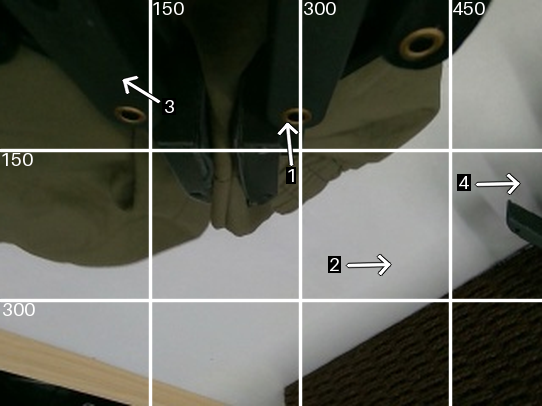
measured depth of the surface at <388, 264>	31.7 centimetres
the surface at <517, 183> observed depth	28.3 centimetres
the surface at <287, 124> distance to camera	7.3 centimetres
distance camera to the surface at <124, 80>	6.1 centimetres
